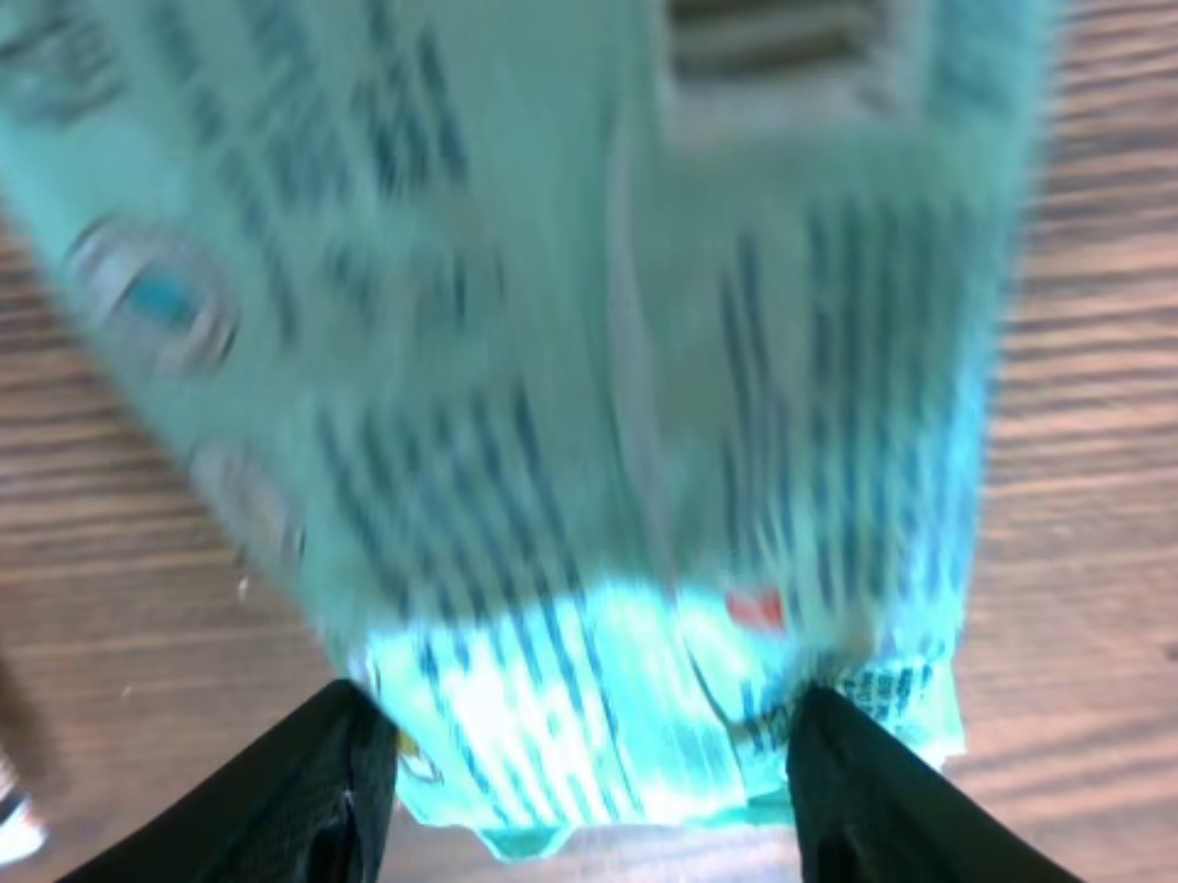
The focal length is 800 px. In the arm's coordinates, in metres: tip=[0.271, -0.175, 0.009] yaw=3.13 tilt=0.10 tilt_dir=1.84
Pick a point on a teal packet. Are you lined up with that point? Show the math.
Teal packet: pixel (528, 273)
Spot straight below the gripper: (576, 725)
Error right in the picture ≈ -0.005 m
Error up in the picture ≈ 0.053 m
Picture right, in the arm's axes = (cos(yaw), sin(yaw)) = (cos(3.13), sin(3.13)) = (-1.000, 0.012)
Picture up, in the arm's axes = (-sin(yaw), cos(yaw)) = (-0.012, -1.000)
Move = error right × picture right + error up × picture up = -0.005 × (-1.000, 0.012) + 0.053 × (-0.012, -1.000) = (0.004, -0.053) m
Goal = tip + move = (0.271, -0.175) + (0.004, -0.053) = (0.275, -0.228) m
Length of the move = √(0.004² + (-0.053)²) = 0.053 m
Lined up (within 0.02 m)? 0.053 ≥ 0.02, so no
